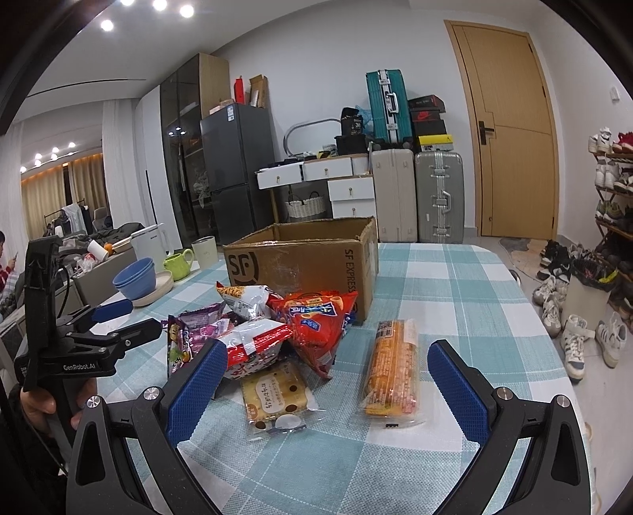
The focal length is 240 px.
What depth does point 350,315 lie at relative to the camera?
31.9 cm

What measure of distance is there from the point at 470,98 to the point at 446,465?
2732mm

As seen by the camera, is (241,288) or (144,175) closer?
(241,288)

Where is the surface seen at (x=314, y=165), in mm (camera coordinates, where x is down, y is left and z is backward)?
(-948, 115, -1980)

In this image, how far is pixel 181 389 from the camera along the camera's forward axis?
6.6 cm

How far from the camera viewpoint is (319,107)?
211.4cm

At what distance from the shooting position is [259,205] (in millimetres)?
2363

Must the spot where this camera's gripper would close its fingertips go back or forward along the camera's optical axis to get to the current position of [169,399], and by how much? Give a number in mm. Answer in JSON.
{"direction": "back", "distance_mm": 70}

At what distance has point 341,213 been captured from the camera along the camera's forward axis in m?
2.09

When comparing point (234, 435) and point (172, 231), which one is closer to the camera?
point (234, 435)

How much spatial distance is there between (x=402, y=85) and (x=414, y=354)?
7.225ft

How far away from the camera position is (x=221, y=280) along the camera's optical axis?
22.42 inches

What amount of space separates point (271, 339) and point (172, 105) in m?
3.64

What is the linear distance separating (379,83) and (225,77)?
2035mm

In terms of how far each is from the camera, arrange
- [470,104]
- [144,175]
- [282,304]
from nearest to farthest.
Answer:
[282,304] < [470,104] < [144,175]

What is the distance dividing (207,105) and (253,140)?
33.63 inches

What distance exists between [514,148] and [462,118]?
62.4 centimetres

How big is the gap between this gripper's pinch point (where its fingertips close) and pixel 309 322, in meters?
0.08

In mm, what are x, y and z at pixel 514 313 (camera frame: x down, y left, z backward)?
(61, -287, -289)

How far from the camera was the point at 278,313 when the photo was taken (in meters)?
0.26

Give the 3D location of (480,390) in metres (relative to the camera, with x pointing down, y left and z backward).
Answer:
(0.040, -0.052, -0.064)

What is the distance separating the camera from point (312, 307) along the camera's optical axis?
23.0 centimetres

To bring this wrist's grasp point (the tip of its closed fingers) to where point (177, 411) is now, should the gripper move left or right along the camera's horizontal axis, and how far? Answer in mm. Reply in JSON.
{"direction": "left", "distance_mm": 50}

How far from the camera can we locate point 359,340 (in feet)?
1.01

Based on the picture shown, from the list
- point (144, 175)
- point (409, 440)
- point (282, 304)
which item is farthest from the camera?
point (144, 175)

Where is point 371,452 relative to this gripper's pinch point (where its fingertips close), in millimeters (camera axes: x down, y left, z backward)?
(114, -36, -33)

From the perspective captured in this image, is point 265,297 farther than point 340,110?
No
